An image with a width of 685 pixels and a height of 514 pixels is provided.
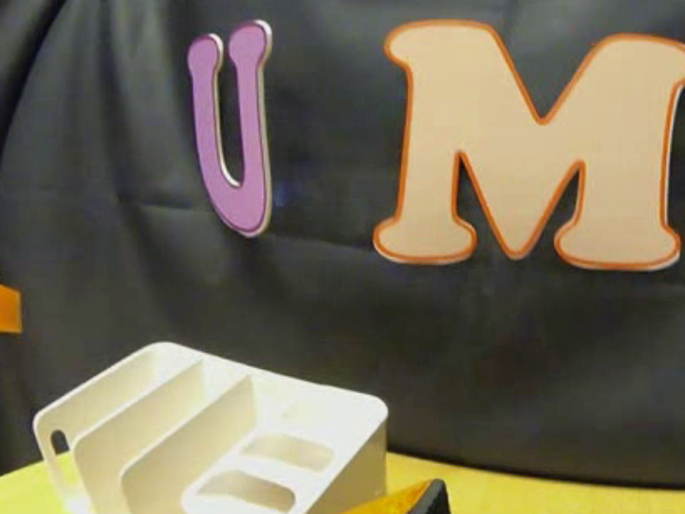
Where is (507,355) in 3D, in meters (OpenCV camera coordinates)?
(0.189, 0.132, 0.598)

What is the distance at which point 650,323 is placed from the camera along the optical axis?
0.522 metres

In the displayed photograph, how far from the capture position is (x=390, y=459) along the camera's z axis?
2.227 feet

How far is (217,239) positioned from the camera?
0.739 m

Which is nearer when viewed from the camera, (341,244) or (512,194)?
(512,194)

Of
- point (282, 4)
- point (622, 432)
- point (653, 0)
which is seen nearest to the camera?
point (653, 0)

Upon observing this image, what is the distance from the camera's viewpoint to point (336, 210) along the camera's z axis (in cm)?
65.4

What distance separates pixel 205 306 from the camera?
0.766 m

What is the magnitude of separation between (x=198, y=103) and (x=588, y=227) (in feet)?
1.845

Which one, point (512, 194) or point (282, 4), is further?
point (282, 4)

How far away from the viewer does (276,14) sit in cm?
66.6

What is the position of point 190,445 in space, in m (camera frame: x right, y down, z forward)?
(-0.157, 0.184, 0.460)

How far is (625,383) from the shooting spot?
21.43 inches

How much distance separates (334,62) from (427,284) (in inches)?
12.78

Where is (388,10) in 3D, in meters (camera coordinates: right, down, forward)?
(0.027, -0.330, 0.593)

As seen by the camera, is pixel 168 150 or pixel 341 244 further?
pixel 168 150

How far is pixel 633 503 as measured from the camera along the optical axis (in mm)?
531

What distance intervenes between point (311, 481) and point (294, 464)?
5.2 centimetres

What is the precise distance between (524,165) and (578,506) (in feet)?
1.532

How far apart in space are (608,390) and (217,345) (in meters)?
0.538

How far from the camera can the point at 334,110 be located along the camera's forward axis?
0.636 metres

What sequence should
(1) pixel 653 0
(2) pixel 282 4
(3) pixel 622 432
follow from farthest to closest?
1. (2) pixel 282 4
2. (3) pixel 622 432
3. (1) pixel 653 0

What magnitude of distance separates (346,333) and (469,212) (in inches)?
9.19
